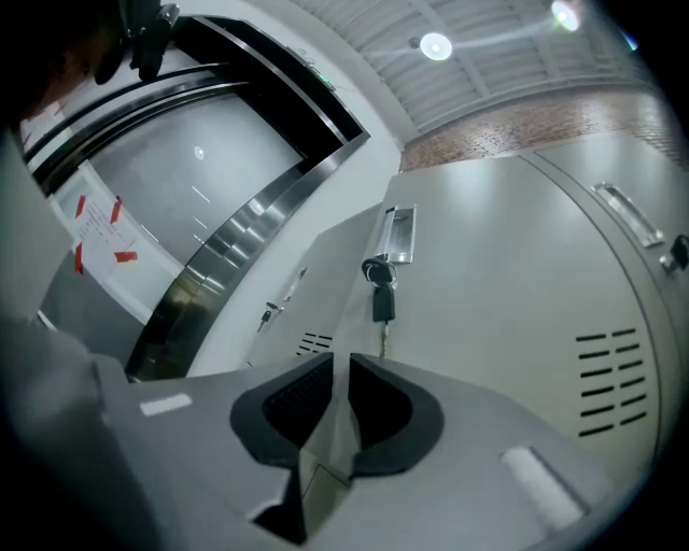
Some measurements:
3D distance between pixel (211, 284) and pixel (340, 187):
71 centimetres
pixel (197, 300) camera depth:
30 centimetres
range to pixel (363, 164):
104 centimetres
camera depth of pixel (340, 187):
77 centimetres
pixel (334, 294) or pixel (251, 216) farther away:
pixel (251, 216)
